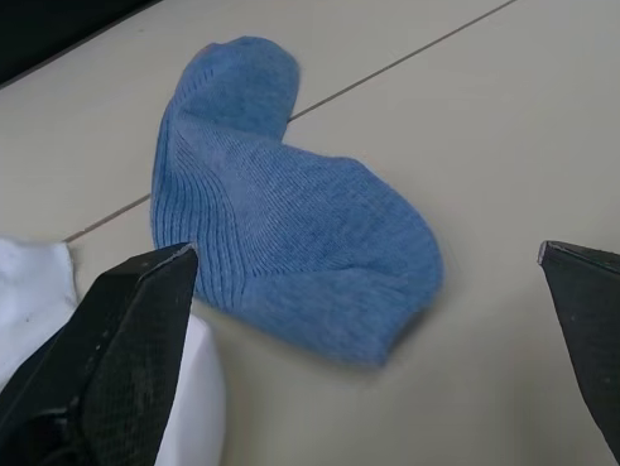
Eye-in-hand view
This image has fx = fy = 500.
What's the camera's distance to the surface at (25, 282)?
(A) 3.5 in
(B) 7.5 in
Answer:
B
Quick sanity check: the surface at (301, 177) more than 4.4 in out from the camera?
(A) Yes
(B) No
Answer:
A
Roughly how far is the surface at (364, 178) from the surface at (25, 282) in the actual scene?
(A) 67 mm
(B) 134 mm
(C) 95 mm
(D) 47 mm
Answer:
B
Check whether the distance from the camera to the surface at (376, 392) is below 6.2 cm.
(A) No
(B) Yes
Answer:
A
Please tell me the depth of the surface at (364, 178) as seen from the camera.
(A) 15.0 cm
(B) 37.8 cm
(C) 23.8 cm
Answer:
A
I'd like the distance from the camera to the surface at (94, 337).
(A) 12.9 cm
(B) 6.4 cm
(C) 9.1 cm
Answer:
B
